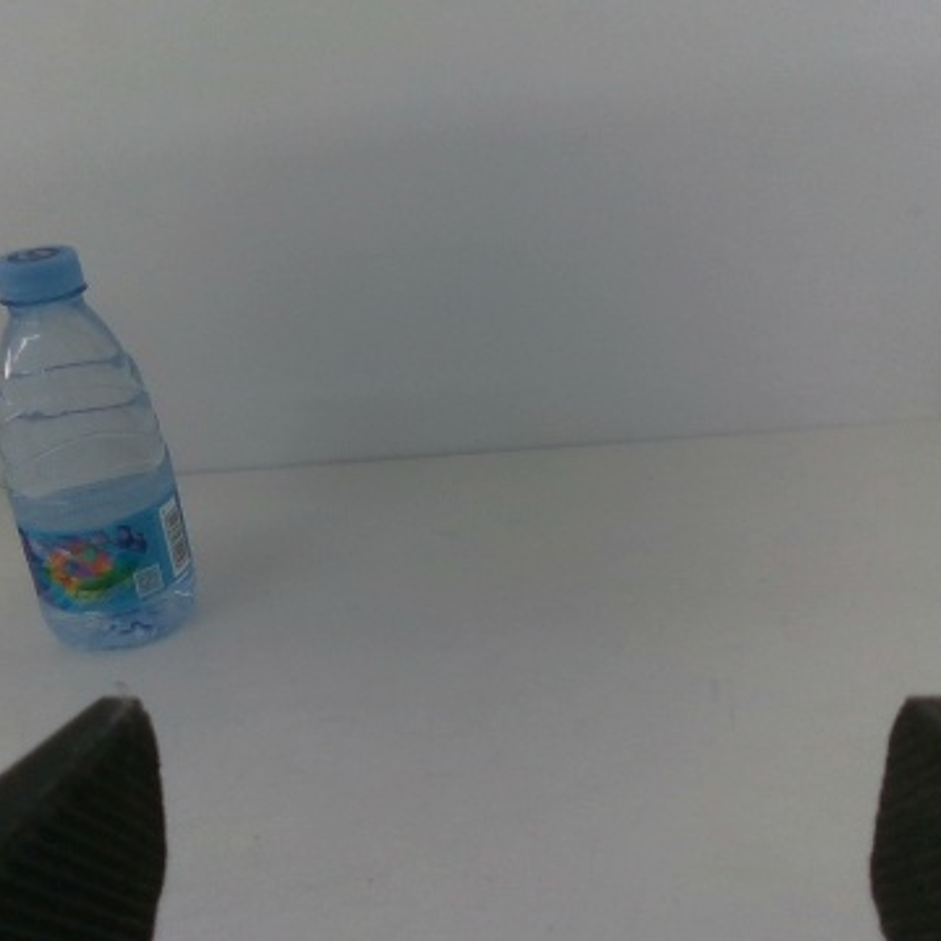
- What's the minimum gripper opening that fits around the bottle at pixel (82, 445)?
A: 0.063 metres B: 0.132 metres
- A
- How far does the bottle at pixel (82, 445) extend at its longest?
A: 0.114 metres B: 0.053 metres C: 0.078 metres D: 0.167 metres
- D
